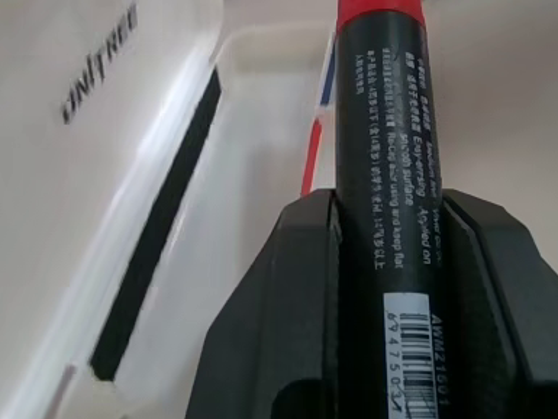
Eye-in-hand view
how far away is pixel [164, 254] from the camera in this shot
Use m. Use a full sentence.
The distance from the camera to pixel [164, 254] is 0.179 m.
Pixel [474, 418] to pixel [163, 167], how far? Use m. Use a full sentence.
In the real scene, pixel [474, 418] and pixel [163, 167] are separated by 0.133 m, point to point.
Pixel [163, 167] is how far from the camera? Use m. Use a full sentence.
Looking through the camera, pixel [163, 167] is about 0.179 m away.
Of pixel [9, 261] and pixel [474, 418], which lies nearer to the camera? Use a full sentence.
Of pixel [9, 261] and pixel [474, 418], the lower depth value goes to pixel [474, 418].
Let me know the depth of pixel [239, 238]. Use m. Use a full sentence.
Looking through the camera, pixel [239, 238] is about 0.180 m away.
